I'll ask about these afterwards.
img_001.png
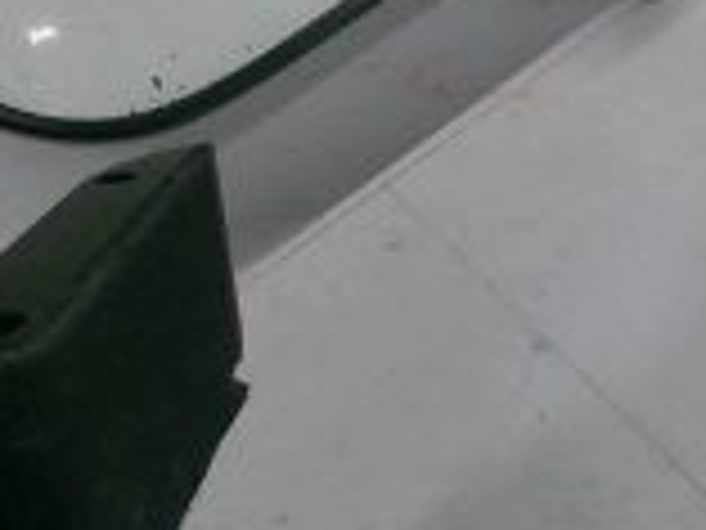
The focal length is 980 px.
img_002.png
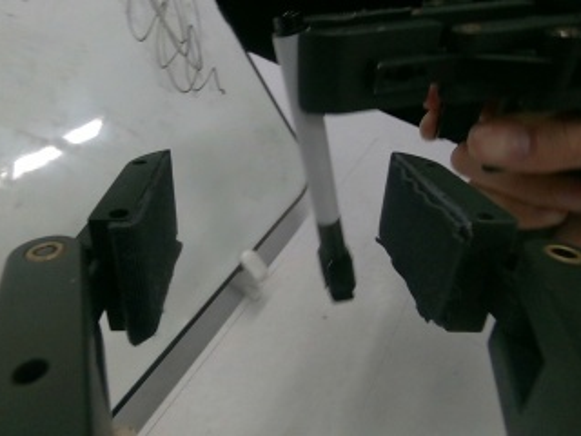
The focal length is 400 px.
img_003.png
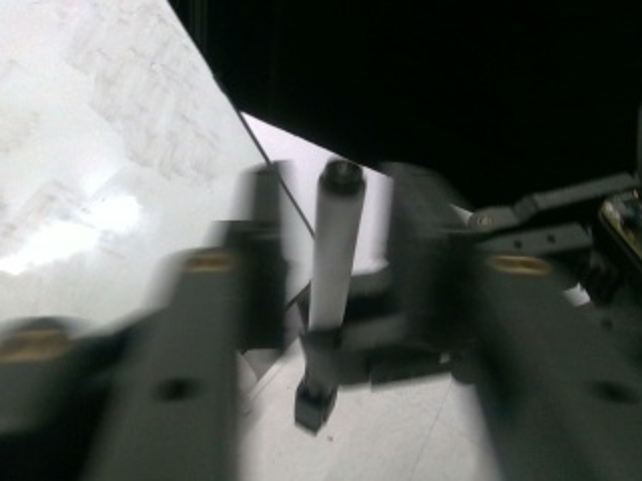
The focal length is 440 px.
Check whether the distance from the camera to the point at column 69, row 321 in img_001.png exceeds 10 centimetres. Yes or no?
No.
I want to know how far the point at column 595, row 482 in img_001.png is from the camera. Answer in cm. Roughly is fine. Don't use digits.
Fourteen centimetres.
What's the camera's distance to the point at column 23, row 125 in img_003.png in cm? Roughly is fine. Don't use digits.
Nineteen centimetres.
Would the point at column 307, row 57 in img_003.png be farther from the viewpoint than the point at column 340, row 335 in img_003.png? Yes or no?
Yes.
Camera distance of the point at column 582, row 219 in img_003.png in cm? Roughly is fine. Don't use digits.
Fifteen centimetres.
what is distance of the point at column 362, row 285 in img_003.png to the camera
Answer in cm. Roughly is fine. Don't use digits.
Fourteen centimetres.
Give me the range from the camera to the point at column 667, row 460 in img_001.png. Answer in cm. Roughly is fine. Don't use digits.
Fourteen centimetres.
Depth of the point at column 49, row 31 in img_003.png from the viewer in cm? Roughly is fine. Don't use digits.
Twenty-one centimetres.
